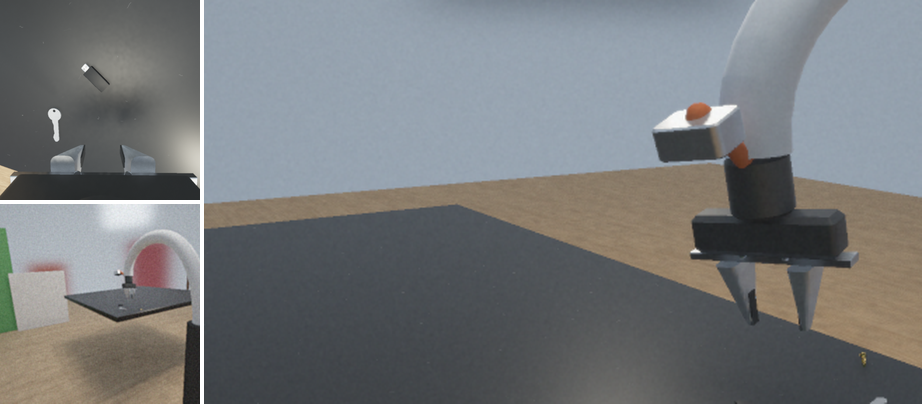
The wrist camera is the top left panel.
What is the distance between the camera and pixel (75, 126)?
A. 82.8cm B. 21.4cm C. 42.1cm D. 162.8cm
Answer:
B
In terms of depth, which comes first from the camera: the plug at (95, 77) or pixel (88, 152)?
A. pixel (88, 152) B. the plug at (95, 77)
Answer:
B
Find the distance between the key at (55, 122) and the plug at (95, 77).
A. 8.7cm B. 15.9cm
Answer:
A
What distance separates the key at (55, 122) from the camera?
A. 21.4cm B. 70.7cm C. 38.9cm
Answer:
A
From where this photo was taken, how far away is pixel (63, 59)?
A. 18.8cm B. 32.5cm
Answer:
A
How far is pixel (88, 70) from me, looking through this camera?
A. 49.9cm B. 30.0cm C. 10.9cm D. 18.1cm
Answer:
D
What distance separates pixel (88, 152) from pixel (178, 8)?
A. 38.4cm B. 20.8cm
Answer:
B
